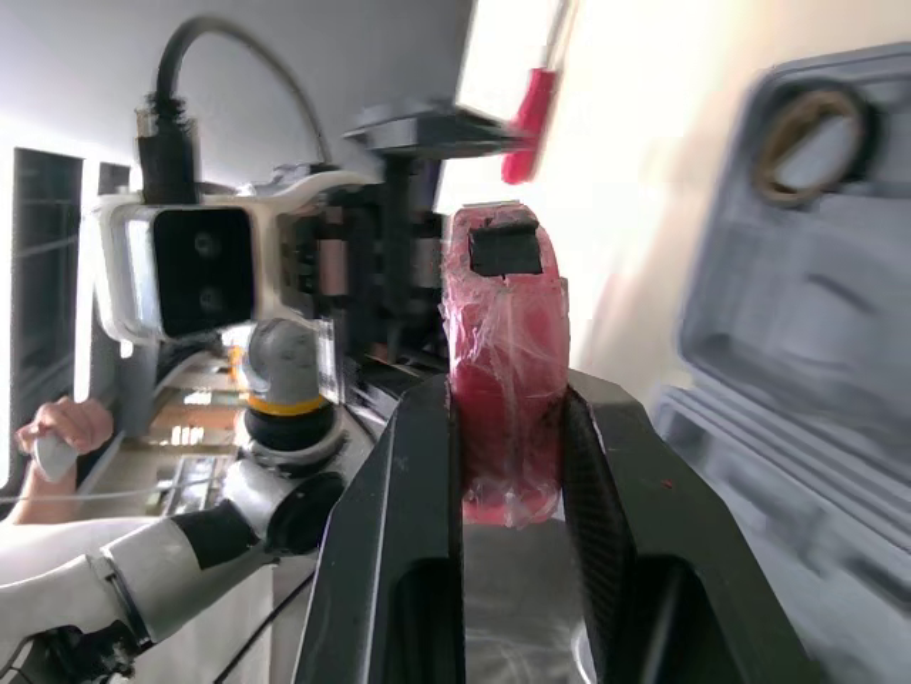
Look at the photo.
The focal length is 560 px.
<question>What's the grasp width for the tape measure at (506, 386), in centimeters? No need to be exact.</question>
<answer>2 cm</answer>
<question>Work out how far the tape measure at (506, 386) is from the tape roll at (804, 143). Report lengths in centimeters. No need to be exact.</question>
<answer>18 cm</answer>
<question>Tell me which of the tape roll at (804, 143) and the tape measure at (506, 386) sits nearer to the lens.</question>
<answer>the tape measure</answer>
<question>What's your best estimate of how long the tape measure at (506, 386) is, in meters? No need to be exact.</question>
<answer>0.06 m</answer>
